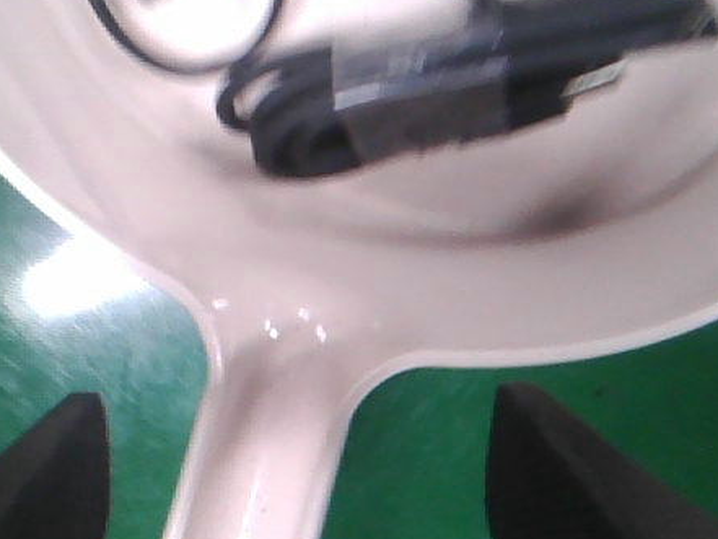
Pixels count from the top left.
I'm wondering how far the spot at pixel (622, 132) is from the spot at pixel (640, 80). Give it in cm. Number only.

1.3

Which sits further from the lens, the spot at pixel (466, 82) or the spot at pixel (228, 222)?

spot at pixel (228, 222)

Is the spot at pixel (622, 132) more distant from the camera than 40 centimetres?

No.

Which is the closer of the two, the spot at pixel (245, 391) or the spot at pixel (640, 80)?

spot at pixel (245, 391)

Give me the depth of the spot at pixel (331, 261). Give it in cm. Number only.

19.0

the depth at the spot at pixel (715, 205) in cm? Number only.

18.7

